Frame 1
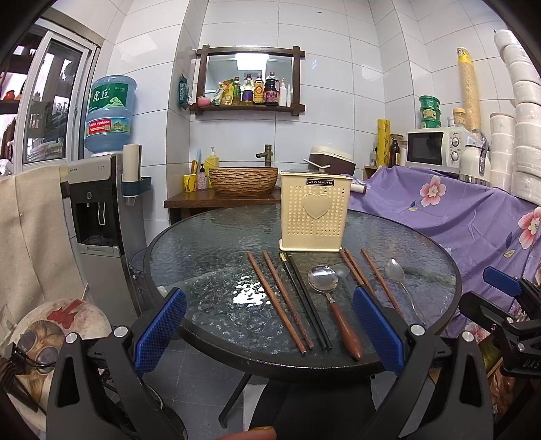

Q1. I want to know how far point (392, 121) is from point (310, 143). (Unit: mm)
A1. I'd say 703 mm.

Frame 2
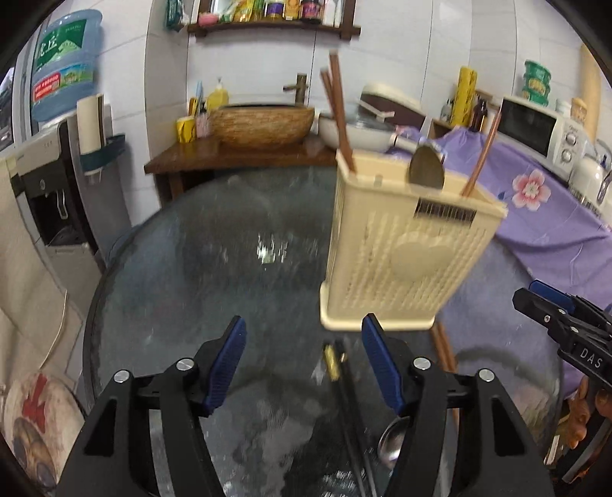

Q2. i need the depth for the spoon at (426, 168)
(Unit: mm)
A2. Maybe 180 mm.

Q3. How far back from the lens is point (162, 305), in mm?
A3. Its depth is about 235 mm.

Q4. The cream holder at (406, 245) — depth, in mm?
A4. About 163 mm.

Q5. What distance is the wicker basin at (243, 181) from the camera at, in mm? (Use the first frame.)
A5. It's 997 mm away.

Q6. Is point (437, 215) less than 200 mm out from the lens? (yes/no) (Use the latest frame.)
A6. yes

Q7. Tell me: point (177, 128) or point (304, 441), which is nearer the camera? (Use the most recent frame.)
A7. Point (304, 441) is the nearer one.

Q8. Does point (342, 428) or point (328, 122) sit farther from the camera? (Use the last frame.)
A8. Point (328, 122) lies farther out.

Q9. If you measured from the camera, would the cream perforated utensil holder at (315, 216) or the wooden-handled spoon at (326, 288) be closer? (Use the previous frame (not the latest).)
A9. The wooden-handled spoon is nearer.

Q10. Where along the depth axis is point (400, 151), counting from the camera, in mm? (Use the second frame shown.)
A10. I'd say 720 mm.

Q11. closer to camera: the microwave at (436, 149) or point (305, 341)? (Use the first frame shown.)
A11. Pretty sure it's point (305, 341).

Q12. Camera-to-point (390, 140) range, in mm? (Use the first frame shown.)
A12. Looks like 1204 mm.

